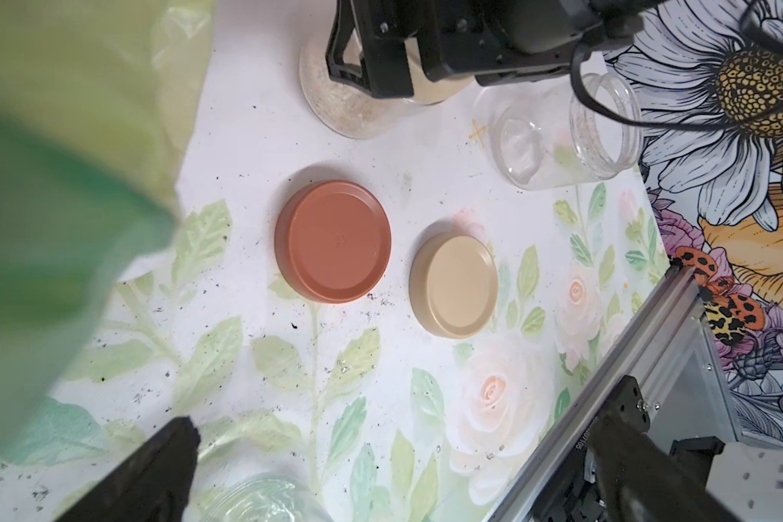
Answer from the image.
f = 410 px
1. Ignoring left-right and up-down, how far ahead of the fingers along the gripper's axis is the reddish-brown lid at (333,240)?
Approximately 18.2 cm.
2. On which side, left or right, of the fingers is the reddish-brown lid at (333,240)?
Left!
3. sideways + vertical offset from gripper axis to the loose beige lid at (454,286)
It's 4.5 cm right and 11.8 cm down in the gripper's frame.
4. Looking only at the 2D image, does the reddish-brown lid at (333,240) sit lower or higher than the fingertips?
The reddish-brown lid at (333,240) is higher in the 2D image.
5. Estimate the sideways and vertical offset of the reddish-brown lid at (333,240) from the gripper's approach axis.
It's 4.7 cm left and 5.8 cm down.
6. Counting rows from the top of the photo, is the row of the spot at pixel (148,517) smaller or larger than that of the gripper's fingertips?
The row number is larger for the spot at pixel (148,517).
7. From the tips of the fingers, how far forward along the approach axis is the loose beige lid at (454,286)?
21.4 cm.
